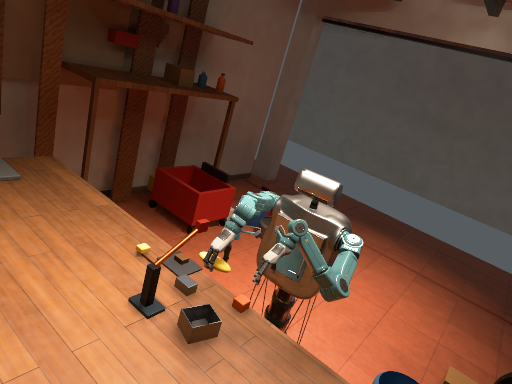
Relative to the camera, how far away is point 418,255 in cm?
526.6

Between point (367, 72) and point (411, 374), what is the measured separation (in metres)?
7.790

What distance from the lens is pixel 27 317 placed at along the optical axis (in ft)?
4.226

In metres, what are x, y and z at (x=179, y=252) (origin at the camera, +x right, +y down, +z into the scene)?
(-0.400, 0.317, 1.917)

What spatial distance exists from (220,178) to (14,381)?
3376mm

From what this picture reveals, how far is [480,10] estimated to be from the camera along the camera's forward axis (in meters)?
4.366

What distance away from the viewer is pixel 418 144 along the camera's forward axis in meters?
8.622

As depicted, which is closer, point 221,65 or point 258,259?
point 258,259

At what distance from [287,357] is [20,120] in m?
3.076

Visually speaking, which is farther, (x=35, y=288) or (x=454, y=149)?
(x=454, y=149)

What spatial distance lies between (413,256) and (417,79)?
16.561 feet

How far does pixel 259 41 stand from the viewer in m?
5.142

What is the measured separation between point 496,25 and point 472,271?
326.2cm

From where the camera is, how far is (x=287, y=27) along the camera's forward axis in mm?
5487

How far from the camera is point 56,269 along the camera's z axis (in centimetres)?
155.5

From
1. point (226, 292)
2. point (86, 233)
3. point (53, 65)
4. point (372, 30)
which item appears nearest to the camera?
point (226, 292)

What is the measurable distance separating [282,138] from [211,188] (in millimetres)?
2321

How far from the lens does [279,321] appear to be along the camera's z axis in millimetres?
1970

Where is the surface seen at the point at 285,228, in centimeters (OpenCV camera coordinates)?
(14.4, 17.9, 179.3)

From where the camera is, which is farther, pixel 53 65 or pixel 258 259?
pixel 53 65

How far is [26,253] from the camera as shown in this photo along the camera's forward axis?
1596mm

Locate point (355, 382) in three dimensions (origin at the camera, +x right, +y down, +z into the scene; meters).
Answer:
(0.725, 1.388, 2.669)

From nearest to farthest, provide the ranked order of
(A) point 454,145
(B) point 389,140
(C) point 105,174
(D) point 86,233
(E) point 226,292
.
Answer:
(E) point 226,292, (D) point 86,233, (C) point 105,174, (A) point 454,145, (B) point 389,140
